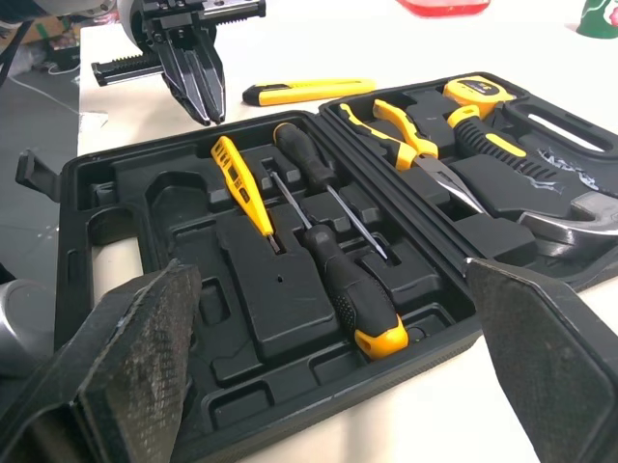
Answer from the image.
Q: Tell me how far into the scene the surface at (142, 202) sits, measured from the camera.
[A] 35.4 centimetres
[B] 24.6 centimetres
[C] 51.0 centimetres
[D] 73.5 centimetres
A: B
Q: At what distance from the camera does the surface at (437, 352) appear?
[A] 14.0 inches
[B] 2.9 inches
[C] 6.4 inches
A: C
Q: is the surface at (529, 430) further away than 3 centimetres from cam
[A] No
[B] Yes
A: B
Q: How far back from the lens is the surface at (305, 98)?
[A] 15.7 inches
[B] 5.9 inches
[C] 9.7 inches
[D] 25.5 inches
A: A
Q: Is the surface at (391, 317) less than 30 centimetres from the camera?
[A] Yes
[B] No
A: A
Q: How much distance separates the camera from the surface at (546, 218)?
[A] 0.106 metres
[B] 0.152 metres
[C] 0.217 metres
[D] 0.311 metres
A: C
